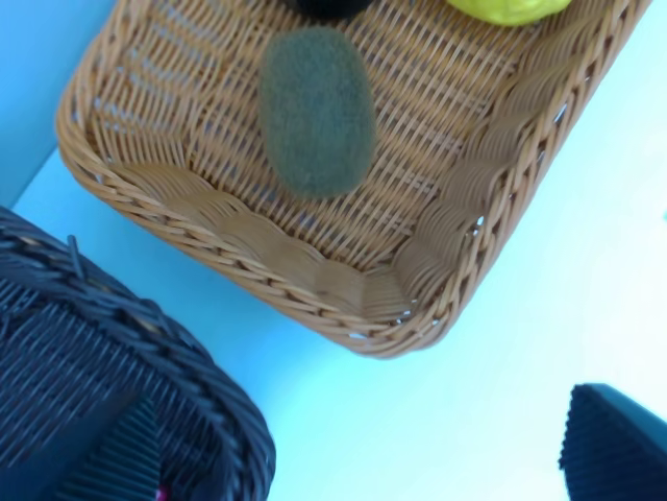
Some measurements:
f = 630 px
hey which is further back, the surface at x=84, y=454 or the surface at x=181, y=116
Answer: The surface at x=181, y=116.
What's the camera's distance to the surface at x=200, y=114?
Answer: 325 mm.
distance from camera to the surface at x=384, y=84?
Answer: 319 mm.
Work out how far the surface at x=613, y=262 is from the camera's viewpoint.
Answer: 316 mm.
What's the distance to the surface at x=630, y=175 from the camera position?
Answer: 318 mm.
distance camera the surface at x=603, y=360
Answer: 314 mm.
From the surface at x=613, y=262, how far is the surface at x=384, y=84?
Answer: 144 mm.
